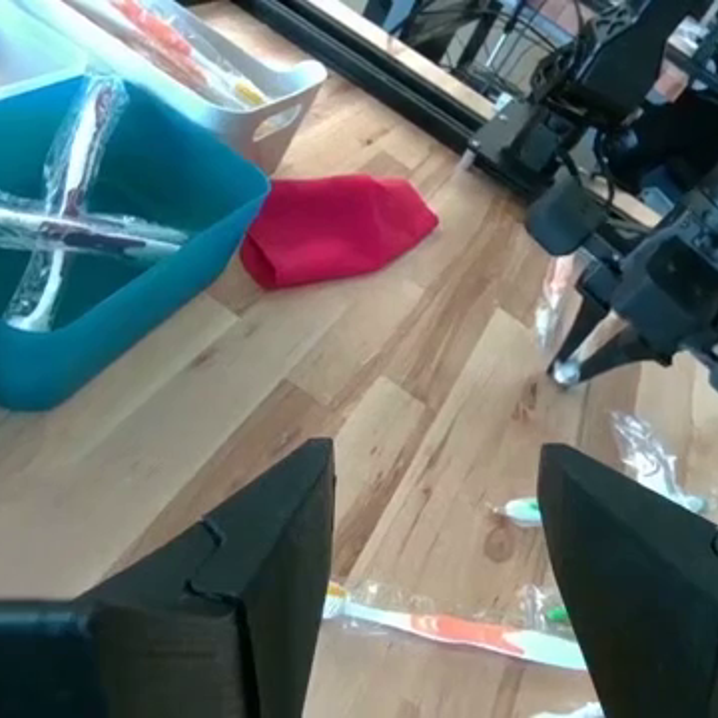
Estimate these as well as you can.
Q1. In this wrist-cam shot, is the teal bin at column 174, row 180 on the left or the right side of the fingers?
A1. left

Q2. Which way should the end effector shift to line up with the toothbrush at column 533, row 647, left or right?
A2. right

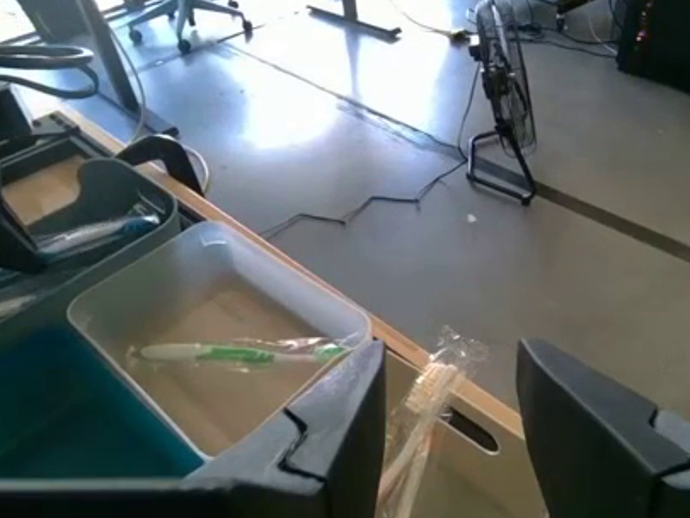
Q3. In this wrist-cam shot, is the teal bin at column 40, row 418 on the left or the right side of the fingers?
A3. left

